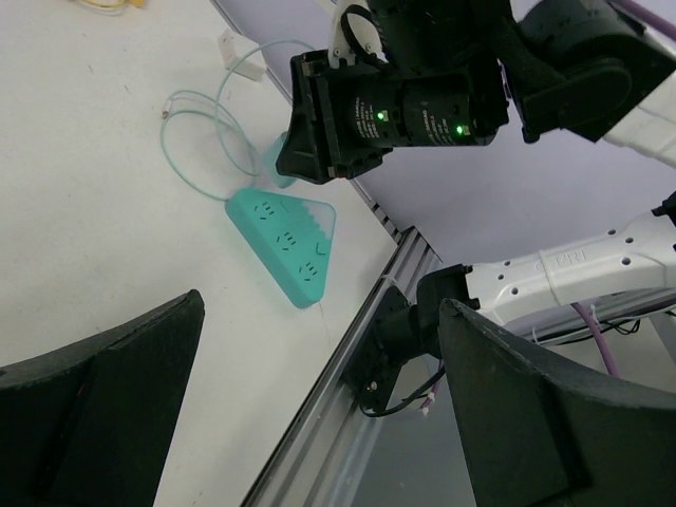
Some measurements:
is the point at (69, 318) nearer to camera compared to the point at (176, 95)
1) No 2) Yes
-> 2
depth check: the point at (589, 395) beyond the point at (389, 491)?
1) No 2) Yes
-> 1
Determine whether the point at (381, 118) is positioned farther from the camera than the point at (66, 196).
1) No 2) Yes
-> 1
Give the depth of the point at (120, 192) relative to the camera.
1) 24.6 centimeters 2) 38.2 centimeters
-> 2
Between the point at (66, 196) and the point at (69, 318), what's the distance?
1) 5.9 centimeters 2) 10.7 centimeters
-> 2
